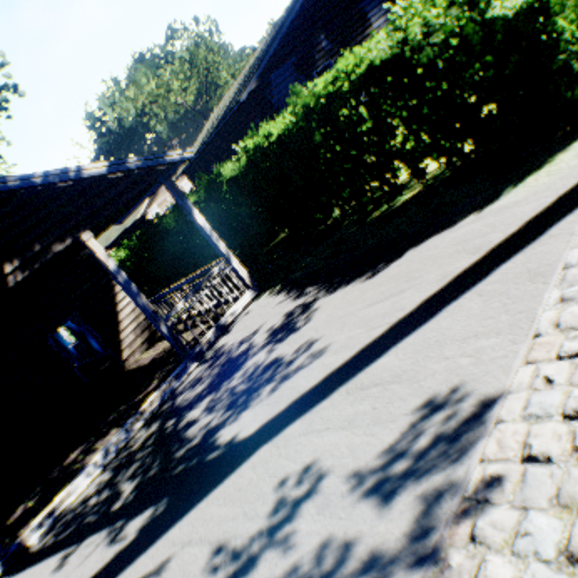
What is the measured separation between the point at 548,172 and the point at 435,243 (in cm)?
170

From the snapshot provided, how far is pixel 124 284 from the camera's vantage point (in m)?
10.8

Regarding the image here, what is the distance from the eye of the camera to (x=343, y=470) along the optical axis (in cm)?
501

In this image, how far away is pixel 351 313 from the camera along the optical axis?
26.6 ft

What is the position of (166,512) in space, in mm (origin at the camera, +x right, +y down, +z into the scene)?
(-1554, 2794, 6489)

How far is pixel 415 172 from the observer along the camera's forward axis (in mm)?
10020

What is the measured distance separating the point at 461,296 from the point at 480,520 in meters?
3.19

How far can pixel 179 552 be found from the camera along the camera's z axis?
18.2 ft

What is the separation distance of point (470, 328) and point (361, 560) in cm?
270

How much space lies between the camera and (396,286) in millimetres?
7878

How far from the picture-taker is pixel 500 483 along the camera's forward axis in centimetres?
380

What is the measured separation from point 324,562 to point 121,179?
30.6 ft

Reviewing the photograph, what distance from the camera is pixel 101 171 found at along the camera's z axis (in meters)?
10.5

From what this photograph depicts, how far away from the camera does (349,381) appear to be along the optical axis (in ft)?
20.9

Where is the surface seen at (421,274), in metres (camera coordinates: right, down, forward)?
(1.78, -0.19, 7.66)

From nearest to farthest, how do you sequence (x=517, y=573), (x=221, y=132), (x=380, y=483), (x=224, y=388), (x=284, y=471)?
(x=517, y=573) < (x=380, y=483) < (x=284, y=471) < (x=224, y=388) < (x=221, y=132)

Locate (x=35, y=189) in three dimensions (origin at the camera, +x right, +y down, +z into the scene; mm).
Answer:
(-5024, -1965, 10085)

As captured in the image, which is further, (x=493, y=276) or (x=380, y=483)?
(x=493, y=276)

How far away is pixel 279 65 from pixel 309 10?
2568 mm

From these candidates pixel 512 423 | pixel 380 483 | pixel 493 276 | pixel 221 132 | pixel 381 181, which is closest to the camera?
pixel 512 423

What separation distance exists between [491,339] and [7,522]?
32.7 ft

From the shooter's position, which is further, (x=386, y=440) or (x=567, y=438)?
(x=386, y=440)
